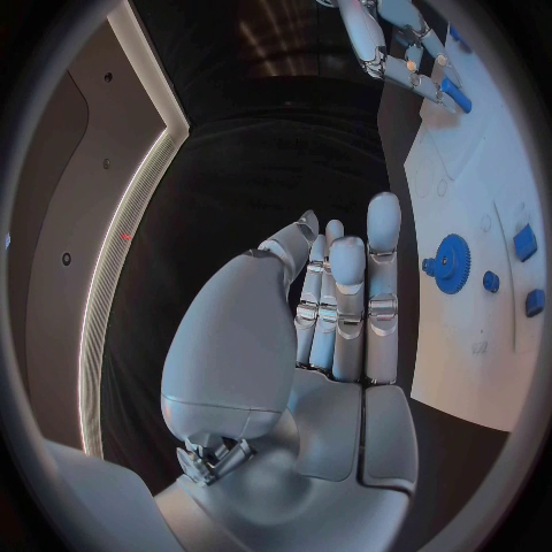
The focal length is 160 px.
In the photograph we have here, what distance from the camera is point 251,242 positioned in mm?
708

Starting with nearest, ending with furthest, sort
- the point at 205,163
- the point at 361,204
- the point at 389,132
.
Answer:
the point at 389,132, the point at 361,204, the point at 205,163

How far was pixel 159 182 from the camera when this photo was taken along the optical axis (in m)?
0.997

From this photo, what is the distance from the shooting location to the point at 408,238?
10.64 inches

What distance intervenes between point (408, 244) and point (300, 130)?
92.0cm

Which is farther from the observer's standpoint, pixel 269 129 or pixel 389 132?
pixel 269 129

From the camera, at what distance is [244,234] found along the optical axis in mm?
724

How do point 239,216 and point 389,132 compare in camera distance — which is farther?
point 239,216

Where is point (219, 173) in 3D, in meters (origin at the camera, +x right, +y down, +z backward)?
(-0.372, -0.525, -0.861)

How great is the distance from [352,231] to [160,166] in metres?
1.490

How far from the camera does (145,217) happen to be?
921mm

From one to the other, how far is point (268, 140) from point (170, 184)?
77.3cm

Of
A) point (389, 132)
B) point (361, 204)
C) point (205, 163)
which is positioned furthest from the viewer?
point (205, 163)

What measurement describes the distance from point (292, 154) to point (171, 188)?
2.891 feet

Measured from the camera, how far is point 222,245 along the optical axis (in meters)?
0.732

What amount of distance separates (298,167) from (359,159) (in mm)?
364

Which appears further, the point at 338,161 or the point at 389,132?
the point at 338,161

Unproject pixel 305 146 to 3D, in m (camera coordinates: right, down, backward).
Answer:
(0.160, -0.622, -0.799)

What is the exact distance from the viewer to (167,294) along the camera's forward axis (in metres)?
0.725

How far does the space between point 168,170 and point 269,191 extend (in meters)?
0.982

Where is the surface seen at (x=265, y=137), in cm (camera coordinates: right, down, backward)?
(-8.7, -73.5, -87.0)

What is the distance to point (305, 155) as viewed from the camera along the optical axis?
78.3 centimetres

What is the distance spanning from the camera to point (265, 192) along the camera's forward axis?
76.3cm
